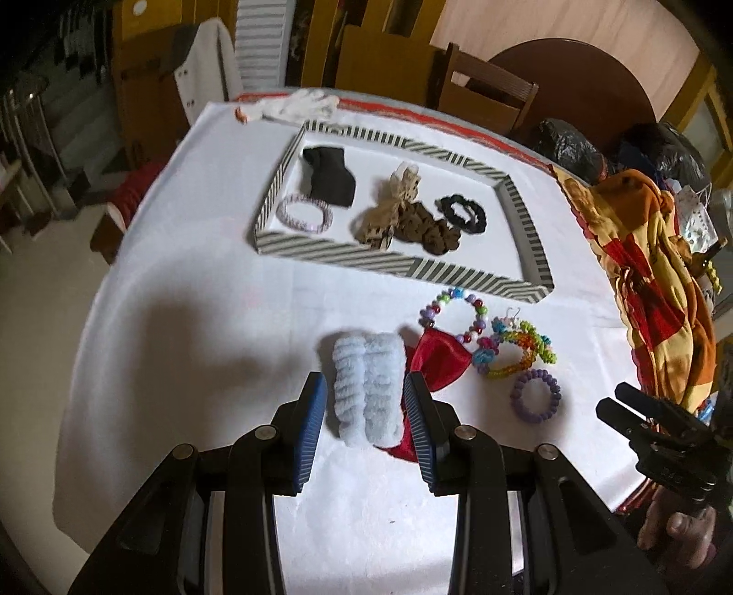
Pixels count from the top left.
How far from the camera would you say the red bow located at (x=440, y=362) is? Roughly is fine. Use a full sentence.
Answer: The range from the camera to the red bow located at (x=440, y=362) is 217 millimeters.
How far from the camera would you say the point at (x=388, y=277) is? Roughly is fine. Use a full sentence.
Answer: The range from the camera to the point at (x=388, y=277) is 275 millimeters.
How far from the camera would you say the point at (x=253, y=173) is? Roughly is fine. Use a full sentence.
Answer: The range from the camera to the point at (x=253, y=173) is 308 millimeters.
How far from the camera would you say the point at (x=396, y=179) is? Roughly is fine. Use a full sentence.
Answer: The range from the camera to the point at (x=396, y=179) is 305 millimeters.
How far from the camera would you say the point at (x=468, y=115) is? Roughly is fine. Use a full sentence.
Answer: The range from the camera to the point at (x=468, y=115) is 796 millimeters.
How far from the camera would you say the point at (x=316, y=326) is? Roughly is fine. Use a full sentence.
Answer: The range from the camera to the point at (x=316, y=326) is 237 millimeters.
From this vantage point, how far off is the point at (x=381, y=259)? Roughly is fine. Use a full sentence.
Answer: In camera coordinates, the point at (x=381, y=259) has a depth of 254 millimeters.
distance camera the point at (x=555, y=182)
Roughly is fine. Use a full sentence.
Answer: The range from the camera to the point at (x=555, y=182) is 534 millimeters.
